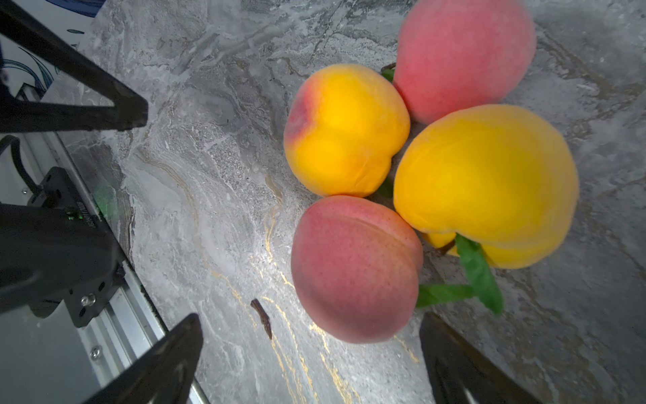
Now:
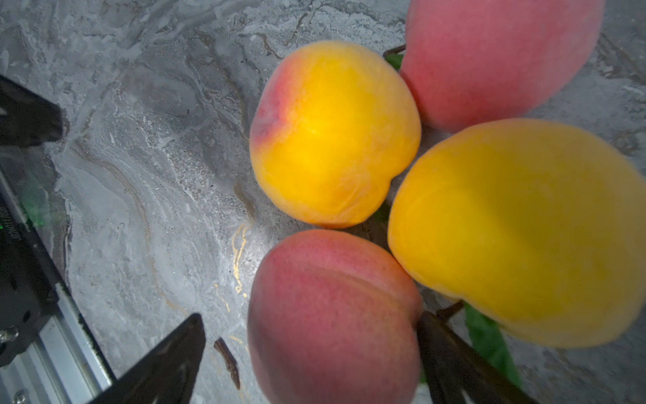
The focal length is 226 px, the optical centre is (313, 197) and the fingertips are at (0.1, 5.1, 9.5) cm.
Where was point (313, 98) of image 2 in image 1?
[330, 103]
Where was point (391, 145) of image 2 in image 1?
[387, 129]
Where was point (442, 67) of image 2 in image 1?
[420, 77]
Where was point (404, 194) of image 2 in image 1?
[405, 160]
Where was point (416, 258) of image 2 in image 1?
[416, 202]
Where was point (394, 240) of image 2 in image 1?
[398, 197]
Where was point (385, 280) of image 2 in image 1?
[390, 226]
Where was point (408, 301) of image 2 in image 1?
[409, 243]
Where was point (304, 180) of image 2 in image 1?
[328, 160]
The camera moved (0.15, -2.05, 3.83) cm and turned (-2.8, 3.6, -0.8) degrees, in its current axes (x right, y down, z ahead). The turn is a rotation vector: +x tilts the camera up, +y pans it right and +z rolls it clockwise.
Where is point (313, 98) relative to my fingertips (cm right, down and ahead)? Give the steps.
Same point in image 1: (330, 103)
Lens distortion: small
With the camera's turn undone = (330, 103) rotated by (2.8, -3.6, 0.8) degrees = (317, 90)
Parallax in y = 90 - 98 = -8 px, too small to triangulate
Estimated depth ≈ 8.3 cm
Right of the camera ≈ 0.0 cm
Down from the camera ≈ -3.4 cm
From the fingertips = (right, down, depth) - fingertips = (0.0, -3.4, 8.3) - (0.1, 5.1, 9.5) = (-0.1, -8.5, -1.2) cm
If I closed now, would that point be between the fingertips? no
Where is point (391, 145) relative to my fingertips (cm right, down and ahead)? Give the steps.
Same point in image 1: (387, 129)
Lens distortion: small, but non-square pixels can throw off triangulation
Estimated depth ≈ 9.1 cm
Right of the camera = (x - centre x) * depth / focal length = (391 - 313) * 9.1 / 226 = 3.1 cm
Down from the camera = (y - centre y) * depth / focal length = (145 - 197) * 9.1 / 226 = -2.1 cm
From the fingertips = (right, down, depth) - fingertips = (3.1, -2.1, 9.1) - (0.1, 5.1, 9.5) = (3.0, -7.2, -0.4) cm
If I closed now, would that point be between the fingertips? no
